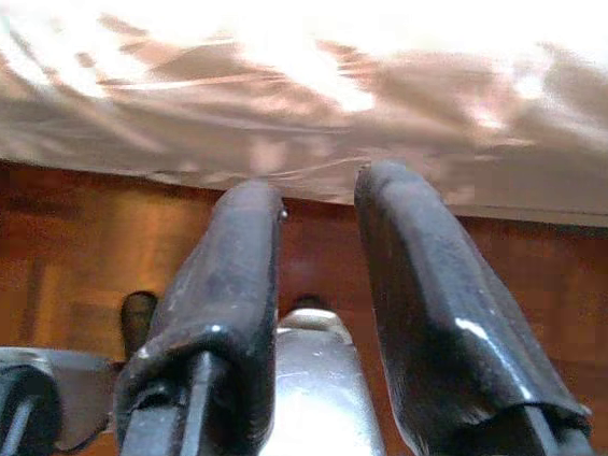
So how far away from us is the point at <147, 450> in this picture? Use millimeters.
60
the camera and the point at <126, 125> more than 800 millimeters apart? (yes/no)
no
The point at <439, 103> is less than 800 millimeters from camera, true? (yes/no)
yes
